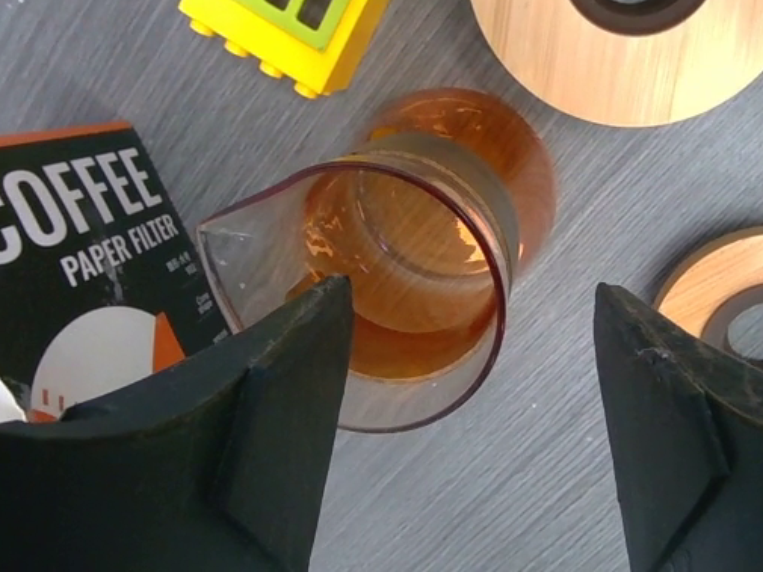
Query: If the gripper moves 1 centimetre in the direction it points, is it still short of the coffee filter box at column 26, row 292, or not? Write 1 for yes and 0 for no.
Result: 1
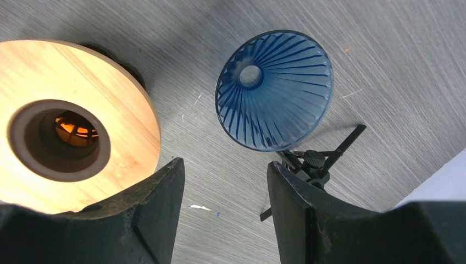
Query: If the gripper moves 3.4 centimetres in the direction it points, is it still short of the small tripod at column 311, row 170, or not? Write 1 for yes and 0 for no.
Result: 1
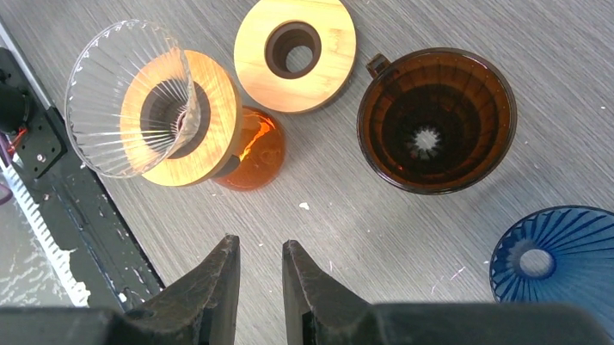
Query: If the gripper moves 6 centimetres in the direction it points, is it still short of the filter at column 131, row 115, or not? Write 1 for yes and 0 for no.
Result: 1
